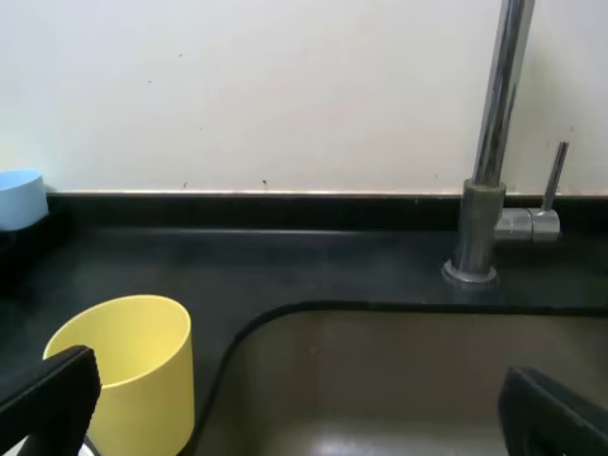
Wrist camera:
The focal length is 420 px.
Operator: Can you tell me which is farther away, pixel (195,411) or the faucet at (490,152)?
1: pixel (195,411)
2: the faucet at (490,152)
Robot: 2
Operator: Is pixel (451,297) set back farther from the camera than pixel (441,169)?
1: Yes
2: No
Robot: 2
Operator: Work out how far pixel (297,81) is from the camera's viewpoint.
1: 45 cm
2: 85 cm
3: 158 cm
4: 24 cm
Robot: 1
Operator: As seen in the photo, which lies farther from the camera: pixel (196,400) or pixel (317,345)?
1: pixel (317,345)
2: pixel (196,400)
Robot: 1
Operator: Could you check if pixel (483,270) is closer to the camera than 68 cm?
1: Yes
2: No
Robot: 1
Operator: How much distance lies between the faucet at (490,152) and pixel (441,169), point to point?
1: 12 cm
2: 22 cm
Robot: 1
